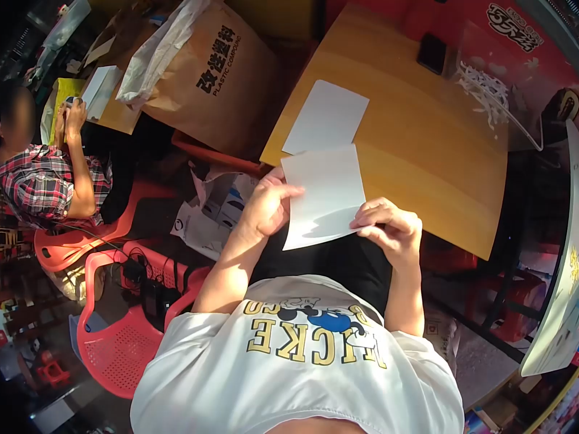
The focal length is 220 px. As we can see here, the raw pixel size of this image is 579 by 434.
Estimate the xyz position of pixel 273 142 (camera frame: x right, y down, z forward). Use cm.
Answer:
(-3.3, -14.9, 43.1)

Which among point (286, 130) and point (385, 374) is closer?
point (385, 374)

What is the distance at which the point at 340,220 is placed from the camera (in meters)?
0.308

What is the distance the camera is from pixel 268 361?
8.35 inches

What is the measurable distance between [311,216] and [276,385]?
0.256m

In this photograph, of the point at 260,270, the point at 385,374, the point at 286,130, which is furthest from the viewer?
the point at 260,270

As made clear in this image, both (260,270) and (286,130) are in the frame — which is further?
(260,270)

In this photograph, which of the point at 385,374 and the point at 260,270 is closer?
the point at 385,374

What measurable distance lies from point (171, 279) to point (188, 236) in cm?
18.1

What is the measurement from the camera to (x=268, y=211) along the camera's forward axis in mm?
337

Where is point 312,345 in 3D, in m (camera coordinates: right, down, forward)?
(0.027, 0.164, 0.249)

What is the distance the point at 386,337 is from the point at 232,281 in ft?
0.866

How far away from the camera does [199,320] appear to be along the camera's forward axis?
12.16 inches

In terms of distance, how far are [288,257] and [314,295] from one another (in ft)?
0.467

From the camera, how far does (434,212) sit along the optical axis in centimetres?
38.4

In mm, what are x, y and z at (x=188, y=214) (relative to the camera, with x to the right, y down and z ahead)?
(-408, -10, 835)

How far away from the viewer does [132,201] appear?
73.5 cm

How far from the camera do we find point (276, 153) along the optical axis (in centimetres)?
42.8

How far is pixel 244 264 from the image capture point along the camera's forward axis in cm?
35.7

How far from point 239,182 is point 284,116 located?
0.342 metres

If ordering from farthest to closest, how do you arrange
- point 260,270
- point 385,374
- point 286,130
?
point 260,270
point 286,130
point 385,374

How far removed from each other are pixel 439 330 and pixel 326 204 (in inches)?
32.92

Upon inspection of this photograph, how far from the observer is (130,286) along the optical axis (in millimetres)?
718
